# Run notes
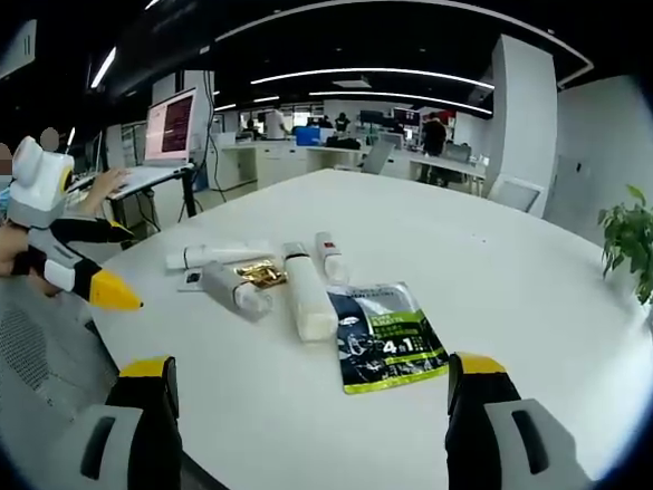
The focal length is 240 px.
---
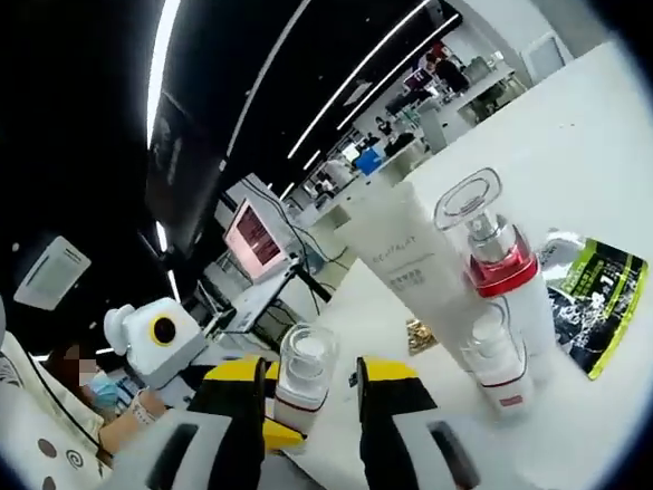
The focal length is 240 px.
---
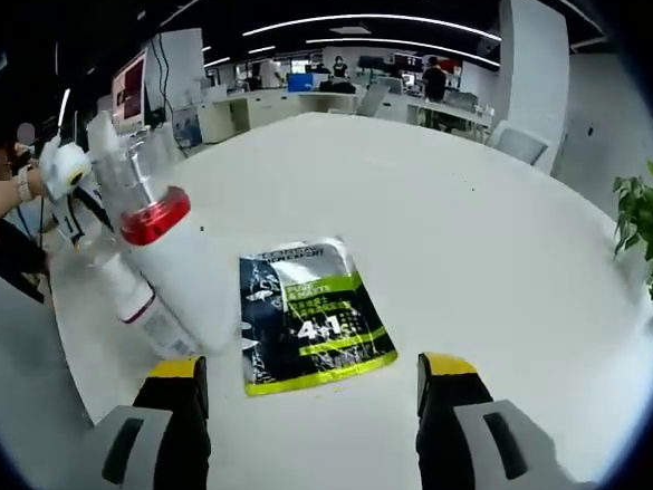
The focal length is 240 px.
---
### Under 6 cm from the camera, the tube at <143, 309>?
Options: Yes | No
No

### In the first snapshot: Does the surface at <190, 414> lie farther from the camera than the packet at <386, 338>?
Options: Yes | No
No

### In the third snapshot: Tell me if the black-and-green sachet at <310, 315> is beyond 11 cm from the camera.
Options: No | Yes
Yes

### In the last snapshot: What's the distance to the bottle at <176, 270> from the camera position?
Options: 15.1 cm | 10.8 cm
10.8 cm

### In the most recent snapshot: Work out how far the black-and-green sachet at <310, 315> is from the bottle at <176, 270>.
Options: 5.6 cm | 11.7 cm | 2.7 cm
11.7 cm

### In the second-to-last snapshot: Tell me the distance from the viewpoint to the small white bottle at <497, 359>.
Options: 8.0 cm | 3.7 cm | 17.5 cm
8.0 cm

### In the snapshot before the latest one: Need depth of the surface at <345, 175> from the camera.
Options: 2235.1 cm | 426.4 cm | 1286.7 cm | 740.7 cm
426.4 cm

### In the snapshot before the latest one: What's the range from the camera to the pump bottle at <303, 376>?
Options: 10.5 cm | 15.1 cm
10.5 cm

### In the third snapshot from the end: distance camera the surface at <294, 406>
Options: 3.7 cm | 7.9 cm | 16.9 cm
16.9 cm

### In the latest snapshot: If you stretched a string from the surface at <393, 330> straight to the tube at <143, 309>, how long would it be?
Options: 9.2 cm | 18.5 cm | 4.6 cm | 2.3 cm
18.5 cm

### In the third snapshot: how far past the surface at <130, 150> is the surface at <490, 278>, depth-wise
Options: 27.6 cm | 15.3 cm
15.3 cm

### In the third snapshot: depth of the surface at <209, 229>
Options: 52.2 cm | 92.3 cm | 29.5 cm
29.5 cm

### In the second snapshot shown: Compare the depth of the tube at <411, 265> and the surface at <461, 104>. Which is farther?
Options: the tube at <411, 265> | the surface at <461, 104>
the surface at <461, 104>

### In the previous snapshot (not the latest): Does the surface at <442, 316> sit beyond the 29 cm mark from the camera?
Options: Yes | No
No

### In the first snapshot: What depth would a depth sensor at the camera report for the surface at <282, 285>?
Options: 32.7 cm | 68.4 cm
32.7 cm

